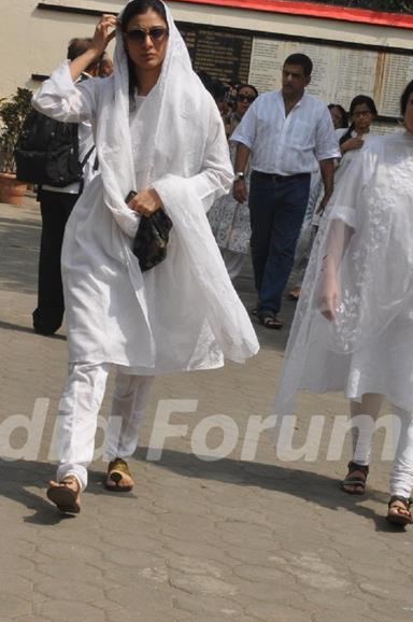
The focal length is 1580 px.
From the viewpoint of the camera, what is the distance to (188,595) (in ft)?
16.9

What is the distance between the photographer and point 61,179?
361 inches

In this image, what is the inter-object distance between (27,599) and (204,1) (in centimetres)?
1648

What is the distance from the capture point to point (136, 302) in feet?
19.6

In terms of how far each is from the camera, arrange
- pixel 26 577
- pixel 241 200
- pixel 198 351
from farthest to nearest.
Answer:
pixel 241 200 → pixel 198 351 → pixel 26 577

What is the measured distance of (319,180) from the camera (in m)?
14.0

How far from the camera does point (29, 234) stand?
1540 cm

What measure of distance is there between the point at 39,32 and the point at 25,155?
1192 centimetres

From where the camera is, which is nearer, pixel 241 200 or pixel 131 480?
pixel 131 480

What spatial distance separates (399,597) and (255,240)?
6.21m

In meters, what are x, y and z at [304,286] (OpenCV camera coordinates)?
(0.42, -0.10, 6.82)

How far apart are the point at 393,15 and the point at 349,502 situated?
14650 millimetres

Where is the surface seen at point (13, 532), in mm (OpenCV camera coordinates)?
(-679, 777, 5581)

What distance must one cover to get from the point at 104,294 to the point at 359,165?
1320 millimetres

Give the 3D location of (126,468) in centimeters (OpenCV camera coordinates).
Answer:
(-32, 63, 635)

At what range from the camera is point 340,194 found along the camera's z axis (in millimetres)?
6597

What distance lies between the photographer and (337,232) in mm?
6578

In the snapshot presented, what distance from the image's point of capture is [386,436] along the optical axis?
8081mm

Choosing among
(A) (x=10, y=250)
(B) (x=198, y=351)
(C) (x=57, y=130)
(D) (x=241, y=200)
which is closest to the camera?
(B) (x=198, y=351)

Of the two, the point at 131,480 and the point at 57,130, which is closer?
the point at 131,480

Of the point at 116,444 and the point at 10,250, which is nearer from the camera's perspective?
the point at 116,444

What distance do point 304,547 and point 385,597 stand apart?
55 cm

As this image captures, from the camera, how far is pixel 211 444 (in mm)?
7504
